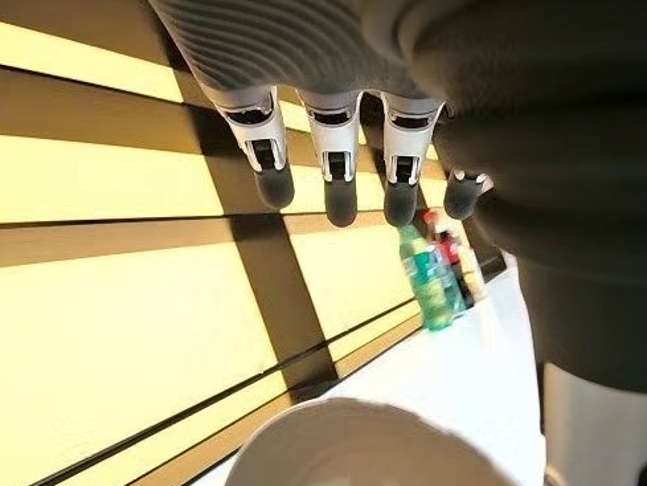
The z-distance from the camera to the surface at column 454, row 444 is 0.149 meters.
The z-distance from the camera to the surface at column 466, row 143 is 0.062 meters.
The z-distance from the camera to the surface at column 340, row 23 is 0.076 meters.
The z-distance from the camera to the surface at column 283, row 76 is 0.093 meters.
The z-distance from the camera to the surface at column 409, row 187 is 0.180 meters.
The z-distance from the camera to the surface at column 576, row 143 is 0.050 meters.
